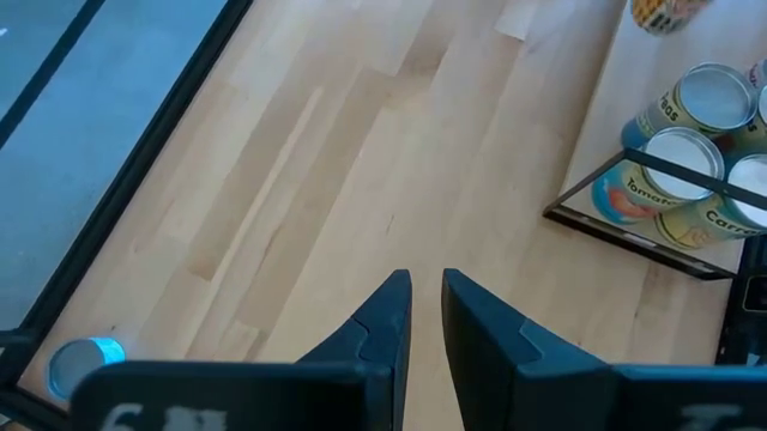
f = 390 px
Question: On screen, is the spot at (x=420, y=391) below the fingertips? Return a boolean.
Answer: True.

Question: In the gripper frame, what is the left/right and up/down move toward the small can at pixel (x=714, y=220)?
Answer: Right: 28.6 centimetres, down: 6.5 centimetres.

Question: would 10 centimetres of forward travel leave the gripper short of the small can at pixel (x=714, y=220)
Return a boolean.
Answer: True

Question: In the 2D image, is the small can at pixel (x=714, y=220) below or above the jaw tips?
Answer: Above.

